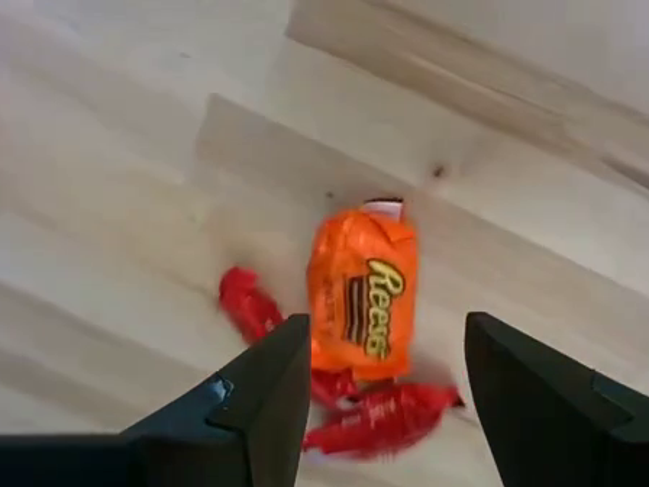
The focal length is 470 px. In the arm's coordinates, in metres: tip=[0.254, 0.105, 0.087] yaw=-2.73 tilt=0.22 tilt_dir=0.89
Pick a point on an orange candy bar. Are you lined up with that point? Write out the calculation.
Orange candy bar: pixel (361, 307)
Spot straight below the gripper: (426, 206)
Offset right in the image: about -0.022 m
Offset up in the image: about -0.036 m
Image right, in the arm's axes = (cos(yaw), sin(yaw)) = (cos(-2.73), sin(-2.73)) = (-0.916, -0.400)
Image up, in the arm's axes = (-sin(yaw), cos(yaw)) = (0.400, -0.916)
Move = offset right * image right + offset up * image up = -0.022 * (-0.916, -0.400) + (-0.036) * (0.400, -0.916) = (0.006, 0.042) m
Target = tip + move = (0.254, 0.105) + (0.006, 0.042) = (0.260, 0.147) m
Length of the move = sqrt(0.006^2 + 0.042^2) = 0.042 m
Lined up (within 0.02 m)? 0.042 >= 0.02, so no
